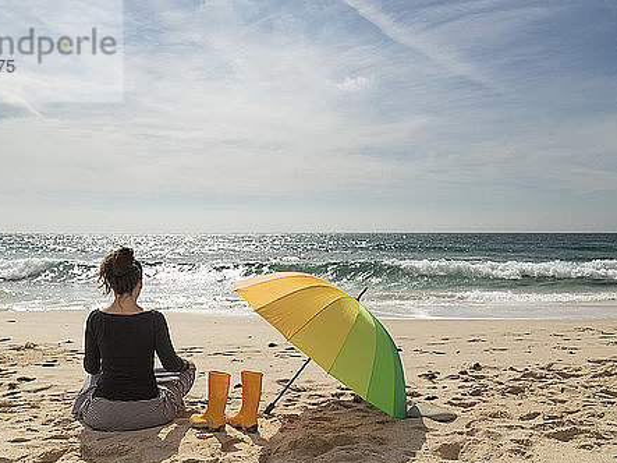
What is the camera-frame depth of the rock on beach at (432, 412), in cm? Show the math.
Opposite edges: (407, 410), (457, 417)
Physical size across the line of sight: about 39.0 cm
Apparent size = sqrt((457 - 407)^2 + (417 - 410)^2) = 50 px
Focal length: about 570 px
Depth = focal length * physical size / apparent size = 570 * 39.0 / 50 = 444.6 cm
